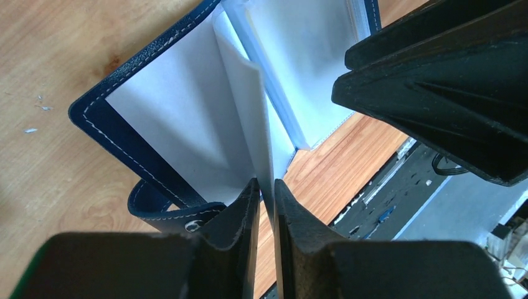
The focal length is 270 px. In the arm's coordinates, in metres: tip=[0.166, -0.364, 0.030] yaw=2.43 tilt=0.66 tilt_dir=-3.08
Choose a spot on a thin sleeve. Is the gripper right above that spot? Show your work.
Thin sleeve: at (245, 106)
Spot straight below the gripper: (248, 165)
Error right in the picture ≈ -0.014 m
Error up in the picture ≈ 0.047 m
Picture right, in the arm's axes = (cos(yaw), sin(yaw)) = (cos(2.43), sin(2.43)) = (-0.757, 0.653)
Picture up, in the arm's axes = (-sin(yaw), cos(yaw)) = (-0.653, -0.757)
Move = error right × picture right + error up × picture up = -0.014 × (-0.757, 0.653) + 0.047 × (-0.653, -0.757) = (-0.020, -0.045) m
Target = tip + move = (0.166, -0.364) + (-0.020, -0.045) = (0.146, -0.409) m
Length of the move = √((-0.020)² + (-0.045)²) = 0.049 m
Lined up (within 0.02 m)? 0.049 ≥ 0.02, so no
